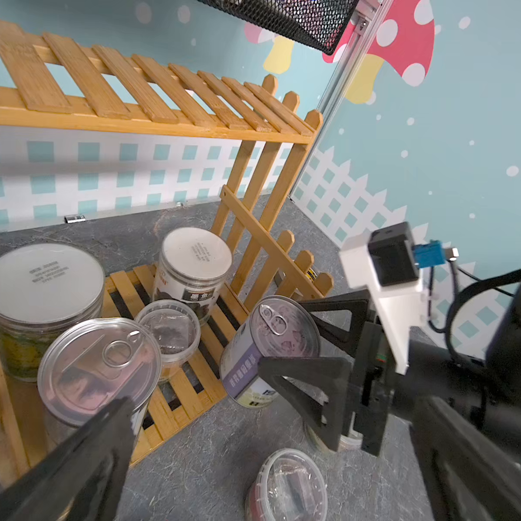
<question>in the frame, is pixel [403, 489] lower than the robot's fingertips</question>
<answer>Yep</answer>
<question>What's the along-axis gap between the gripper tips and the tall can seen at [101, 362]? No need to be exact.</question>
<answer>9 centimeters</answer>
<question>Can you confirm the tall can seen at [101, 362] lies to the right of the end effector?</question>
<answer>Nope</answer>
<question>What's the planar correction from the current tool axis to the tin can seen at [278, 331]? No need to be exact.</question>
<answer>Right by 1 centimeter, then down by 10 centimeters</answer>
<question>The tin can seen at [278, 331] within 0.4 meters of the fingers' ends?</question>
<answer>Yep</answer>
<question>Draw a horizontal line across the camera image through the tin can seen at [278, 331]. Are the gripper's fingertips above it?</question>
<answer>Nope</answer>
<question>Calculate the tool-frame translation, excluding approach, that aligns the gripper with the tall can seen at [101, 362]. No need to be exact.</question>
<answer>Left by 12 centimeters, then down by 7 centimeters</answer>
